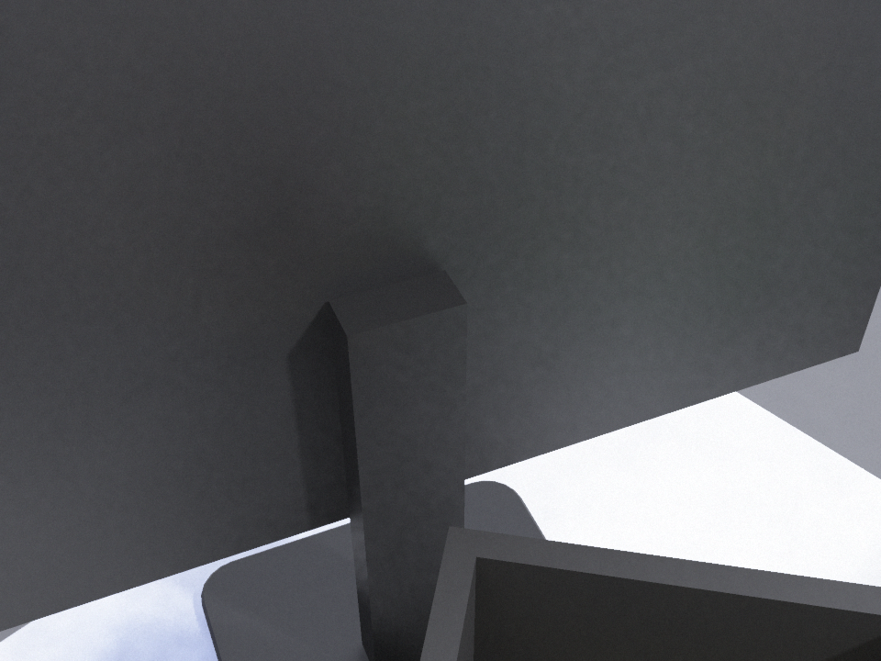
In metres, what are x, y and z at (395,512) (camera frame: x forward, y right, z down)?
(0.548, -0.023, 0.091)

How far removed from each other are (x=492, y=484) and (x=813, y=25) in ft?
1.24

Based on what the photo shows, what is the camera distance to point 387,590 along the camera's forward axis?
58.8cm

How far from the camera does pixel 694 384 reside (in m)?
0.63

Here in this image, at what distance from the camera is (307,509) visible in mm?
562

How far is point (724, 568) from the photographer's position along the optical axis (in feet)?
1.46

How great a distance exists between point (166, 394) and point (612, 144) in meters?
0.23

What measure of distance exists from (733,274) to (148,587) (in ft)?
1.35

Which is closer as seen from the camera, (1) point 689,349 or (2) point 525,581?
(2) point 525,581

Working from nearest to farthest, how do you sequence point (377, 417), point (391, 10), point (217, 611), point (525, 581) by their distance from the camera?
1. point (391, 10)
2. point (525, 581)
3. point (377, 417)
4. point (217, 611)

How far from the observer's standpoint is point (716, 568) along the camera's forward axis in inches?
17.46

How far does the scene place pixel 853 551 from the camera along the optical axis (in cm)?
71.7

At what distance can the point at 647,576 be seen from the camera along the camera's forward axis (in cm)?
44.1

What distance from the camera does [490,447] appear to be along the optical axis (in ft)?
1.93

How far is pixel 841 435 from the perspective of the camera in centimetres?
176.1

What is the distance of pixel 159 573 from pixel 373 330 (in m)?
0.19

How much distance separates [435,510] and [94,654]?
0.834 feet

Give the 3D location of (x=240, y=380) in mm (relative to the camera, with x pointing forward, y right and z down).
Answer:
(488, -89, 22)

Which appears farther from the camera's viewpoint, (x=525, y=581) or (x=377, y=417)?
(x=377, y=417)

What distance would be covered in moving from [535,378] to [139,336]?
0.688ft

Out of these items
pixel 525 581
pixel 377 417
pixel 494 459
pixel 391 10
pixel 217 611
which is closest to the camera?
pixel 391 10

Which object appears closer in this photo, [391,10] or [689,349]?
[391,10]

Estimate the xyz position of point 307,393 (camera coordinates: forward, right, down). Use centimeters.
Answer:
(50.9, -6.2, 2.9)
